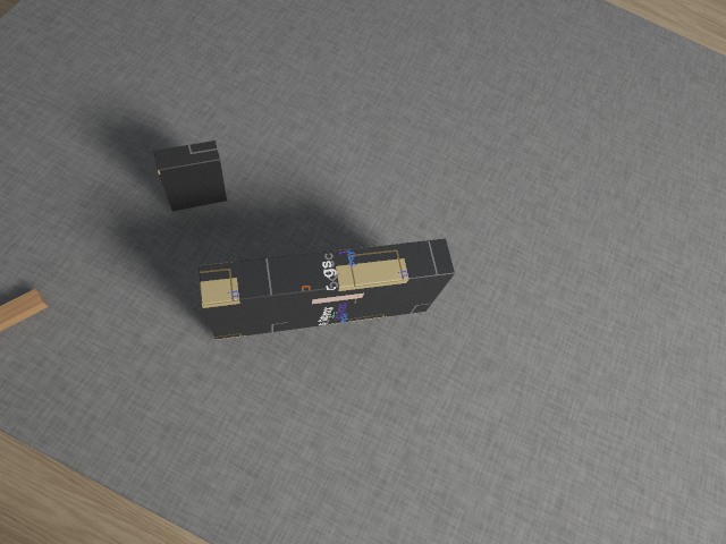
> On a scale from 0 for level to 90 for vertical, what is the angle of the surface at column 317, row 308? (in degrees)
90
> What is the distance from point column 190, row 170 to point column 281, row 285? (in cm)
19.2
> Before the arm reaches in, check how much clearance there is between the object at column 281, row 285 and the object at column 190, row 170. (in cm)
13.7
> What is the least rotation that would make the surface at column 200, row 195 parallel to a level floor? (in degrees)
90
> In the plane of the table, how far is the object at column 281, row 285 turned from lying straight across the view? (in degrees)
11
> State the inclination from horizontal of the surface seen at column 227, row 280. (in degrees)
0
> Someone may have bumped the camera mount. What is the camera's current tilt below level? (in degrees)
66
